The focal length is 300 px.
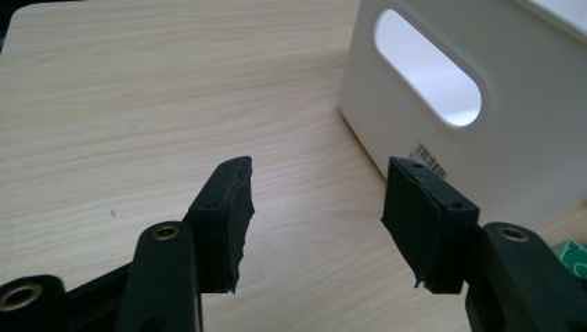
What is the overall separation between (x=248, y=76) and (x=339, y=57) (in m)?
0.105

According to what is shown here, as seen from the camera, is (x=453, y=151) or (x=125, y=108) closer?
(x=453, y=151)

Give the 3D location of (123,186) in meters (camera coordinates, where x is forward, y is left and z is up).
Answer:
(0.210, 0.119, -0.014)

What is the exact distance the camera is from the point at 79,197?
0.202m

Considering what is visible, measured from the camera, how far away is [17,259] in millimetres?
176

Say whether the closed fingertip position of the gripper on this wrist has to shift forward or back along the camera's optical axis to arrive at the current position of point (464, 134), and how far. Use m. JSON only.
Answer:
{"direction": "forward", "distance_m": 0.031}

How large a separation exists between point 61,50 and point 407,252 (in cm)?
35.5

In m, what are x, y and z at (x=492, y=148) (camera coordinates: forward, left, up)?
(0.134, -0.089, 0.008)

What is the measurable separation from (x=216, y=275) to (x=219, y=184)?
25 millimetres

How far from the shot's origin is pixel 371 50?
0.194m

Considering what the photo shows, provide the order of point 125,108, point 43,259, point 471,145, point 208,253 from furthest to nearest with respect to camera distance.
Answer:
point 125,108
point 43,259
point 471,145
point 208,253

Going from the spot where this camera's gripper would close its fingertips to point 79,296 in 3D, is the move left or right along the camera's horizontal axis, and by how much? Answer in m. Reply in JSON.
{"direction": "left", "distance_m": 0.054}

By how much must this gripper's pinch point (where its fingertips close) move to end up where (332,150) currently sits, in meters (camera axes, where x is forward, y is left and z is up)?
(0.135, -0.023, 0.021)

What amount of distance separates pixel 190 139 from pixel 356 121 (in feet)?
0.439

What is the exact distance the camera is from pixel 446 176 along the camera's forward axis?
0.163 metres

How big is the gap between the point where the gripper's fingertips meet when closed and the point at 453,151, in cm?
8.4

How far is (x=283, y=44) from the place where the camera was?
331mm

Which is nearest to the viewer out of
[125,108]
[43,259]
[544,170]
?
[544,170]

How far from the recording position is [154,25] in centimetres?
32.9

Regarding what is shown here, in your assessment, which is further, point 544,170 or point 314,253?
point 314,253

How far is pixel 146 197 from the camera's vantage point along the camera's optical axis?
20.7cm

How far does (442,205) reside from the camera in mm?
74

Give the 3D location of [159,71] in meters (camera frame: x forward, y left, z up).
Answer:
(0.286, 0.128, 0.091)

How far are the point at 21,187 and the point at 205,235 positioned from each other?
20.7cm

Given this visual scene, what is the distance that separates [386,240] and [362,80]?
11.3 cm

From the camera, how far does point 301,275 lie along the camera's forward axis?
18.6 cm

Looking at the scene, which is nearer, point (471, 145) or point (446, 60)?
point (471, 145)
